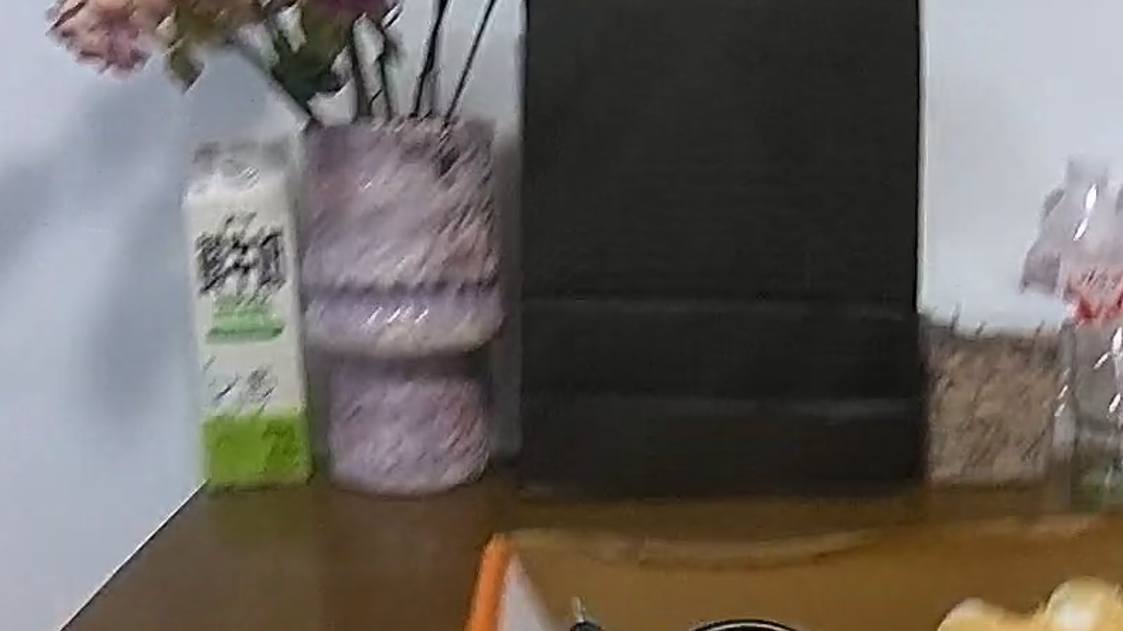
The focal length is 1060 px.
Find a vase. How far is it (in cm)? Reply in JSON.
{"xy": [398, 203], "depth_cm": 63.6}
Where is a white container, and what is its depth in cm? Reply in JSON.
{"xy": [241, 190], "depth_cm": 66.4}
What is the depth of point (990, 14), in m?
0.711
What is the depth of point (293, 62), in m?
0.613
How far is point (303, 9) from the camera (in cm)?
61.8
